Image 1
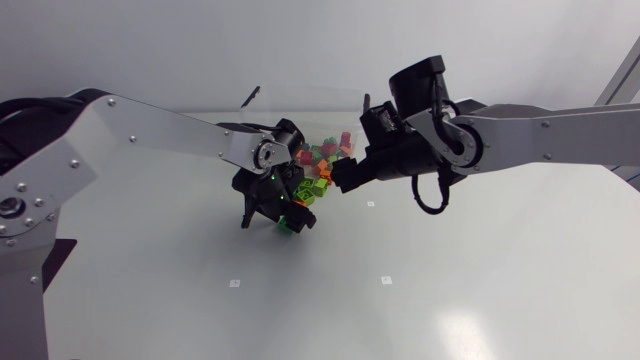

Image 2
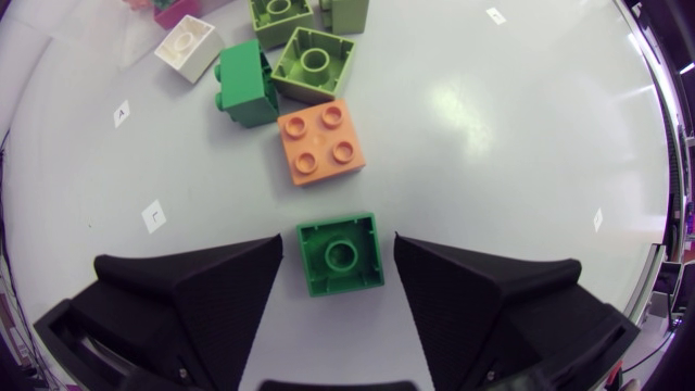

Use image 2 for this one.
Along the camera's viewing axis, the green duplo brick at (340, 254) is 10.6 centimetres out.
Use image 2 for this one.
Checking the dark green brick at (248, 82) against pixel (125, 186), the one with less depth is the dark green brick at (248, 82).
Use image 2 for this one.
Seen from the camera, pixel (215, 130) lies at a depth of 12.3 centimetres.
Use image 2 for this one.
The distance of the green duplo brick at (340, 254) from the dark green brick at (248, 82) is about 8.4 centimetres.
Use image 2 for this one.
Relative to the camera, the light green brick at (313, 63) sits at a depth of 11.4 centimetres.
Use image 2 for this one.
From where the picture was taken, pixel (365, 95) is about 12.5 centimetres away.
